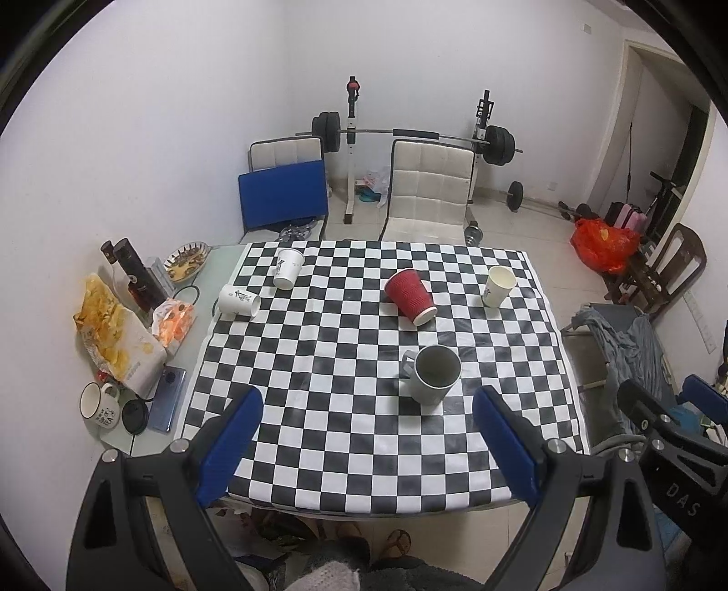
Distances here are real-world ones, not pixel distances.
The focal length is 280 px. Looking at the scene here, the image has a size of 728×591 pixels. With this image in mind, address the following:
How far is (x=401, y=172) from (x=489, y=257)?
70.8 cm

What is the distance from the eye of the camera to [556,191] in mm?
2258

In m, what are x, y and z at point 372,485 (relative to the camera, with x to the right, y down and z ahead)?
(0.012, 0.306, 0.415)

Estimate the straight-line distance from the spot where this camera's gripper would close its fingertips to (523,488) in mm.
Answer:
86

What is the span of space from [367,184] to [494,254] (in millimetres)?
1762

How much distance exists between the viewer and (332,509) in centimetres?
38.5

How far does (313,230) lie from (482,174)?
1850 mm

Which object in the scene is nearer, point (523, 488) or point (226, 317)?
point (523, 488)

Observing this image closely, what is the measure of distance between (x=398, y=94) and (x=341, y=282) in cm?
190.5

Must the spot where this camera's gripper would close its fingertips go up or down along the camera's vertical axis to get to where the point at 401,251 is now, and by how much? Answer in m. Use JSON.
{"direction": "up", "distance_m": 0.197}

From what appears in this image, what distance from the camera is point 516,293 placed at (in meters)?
0.686

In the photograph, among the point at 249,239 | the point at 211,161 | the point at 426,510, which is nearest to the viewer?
the point at 426,510

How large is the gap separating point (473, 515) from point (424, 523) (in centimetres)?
21.8

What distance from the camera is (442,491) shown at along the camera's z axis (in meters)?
0.403

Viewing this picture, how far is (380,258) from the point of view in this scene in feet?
2.497

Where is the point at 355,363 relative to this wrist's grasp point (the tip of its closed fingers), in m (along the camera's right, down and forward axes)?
(-0.021, 0.079, 0.437)

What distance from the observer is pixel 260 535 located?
743 millimetres

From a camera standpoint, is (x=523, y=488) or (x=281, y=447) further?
(x=281, y=447)

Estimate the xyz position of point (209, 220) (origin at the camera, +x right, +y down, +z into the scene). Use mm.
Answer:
(-650, -365, 995)

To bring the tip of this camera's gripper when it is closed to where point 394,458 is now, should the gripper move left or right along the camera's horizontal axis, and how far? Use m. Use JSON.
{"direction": "right", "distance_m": 0.051}

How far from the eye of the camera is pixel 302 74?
154.5 cm

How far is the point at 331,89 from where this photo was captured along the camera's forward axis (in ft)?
5.457

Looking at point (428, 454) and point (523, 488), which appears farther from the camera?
point (428, 454)

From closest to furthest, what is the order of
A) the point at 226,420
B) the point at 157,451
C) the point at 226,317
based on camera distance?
the point at 226,420 → the point at 157,451 → the point at 226,317

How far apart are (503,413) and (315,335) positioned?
0.545 m

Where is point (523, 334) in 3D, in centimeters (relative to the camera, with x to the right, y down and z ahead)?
(38.4, 6.5, 60.4)

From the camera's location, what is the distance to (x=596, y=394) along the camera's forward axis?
1.151m
